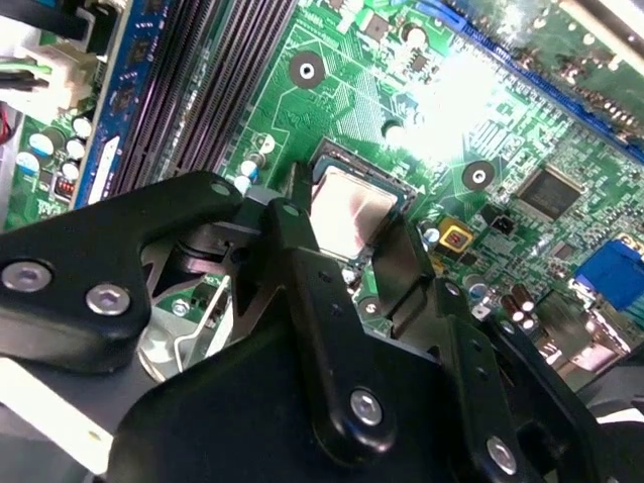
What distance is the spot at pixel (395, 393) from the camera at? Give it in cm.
about 8.0 cm
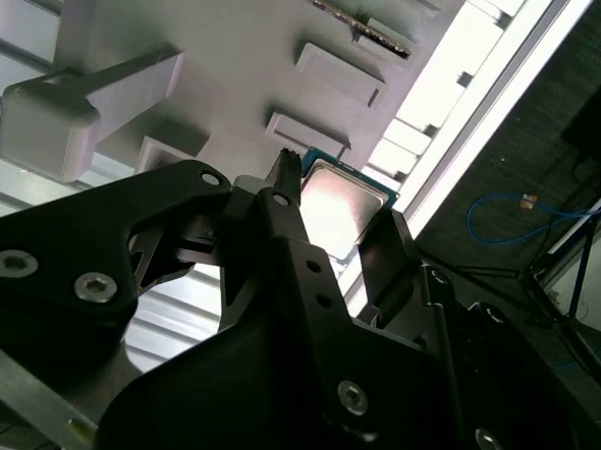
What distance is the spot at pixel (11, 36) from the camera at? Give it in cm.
about 26.5 cm
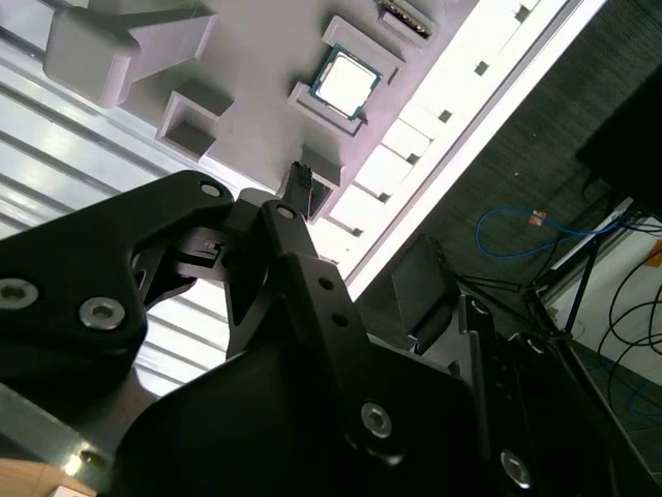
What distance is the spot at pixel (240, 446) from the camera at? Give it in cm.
about 6.1 cm
